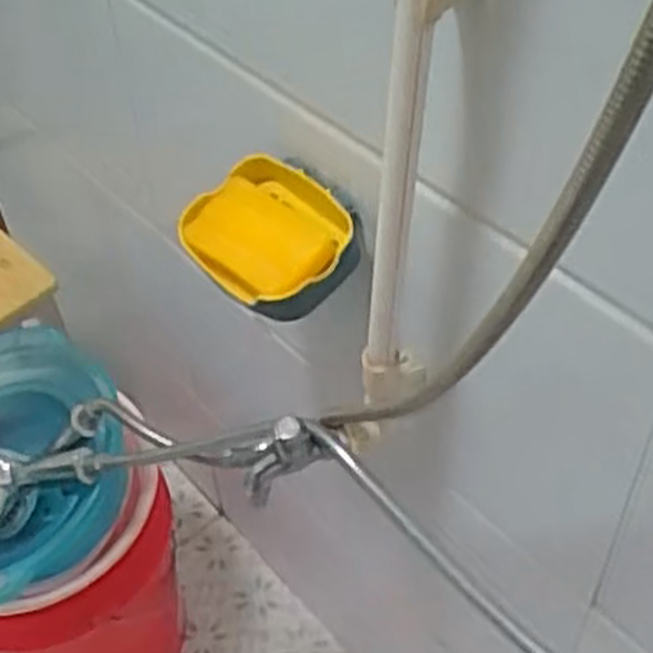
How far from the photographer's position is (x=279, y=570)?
4.748ft

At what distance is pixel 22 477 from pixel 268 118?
765 mm

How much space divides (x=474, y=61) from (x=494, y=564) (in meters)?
0.47

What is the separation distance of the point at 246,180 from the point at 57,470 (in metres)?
0.46

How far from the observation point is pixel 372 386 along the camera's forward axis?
742 millimetres

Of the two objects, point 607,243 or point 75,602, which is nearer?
point 607,243

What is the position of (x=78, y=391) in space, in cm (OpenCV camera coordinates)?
(-29.5, 7.8, 112.0)

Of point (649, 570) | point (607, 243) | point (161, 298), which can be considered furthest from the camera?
point (161, 298)

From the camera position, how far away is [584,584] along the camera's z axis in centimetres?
81.5

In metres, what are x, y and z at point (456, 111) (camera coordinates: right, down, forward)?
(0.079, -0.131, 0.594)

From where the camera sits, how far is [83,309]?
5.917ft

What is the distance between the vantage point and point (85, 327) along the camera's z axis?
1.80 metres

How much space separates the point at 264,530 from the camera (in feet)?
4.85

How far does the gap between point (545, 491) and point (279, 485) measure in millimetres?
715

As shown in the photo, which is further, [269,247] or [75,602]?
[75,602]

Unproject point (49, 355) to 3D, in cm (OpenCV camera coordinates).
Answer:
(-33.8, 3.6, 114.6)

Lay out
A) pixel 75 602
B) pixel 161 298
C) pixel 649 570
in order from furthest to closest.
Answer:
pixel 161 298 → pixel 75 602 → pixel 649 570

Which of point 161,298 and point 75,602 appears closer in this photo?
point 75,602

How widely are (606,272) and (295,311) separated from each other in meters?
0.23

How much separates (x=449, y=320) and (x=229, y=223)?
0.587 feet

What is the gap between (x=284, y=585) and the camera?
1.44 m

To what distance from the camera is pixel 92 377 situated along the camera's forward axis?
1.12 meters

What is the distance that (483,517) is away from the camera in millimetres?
827
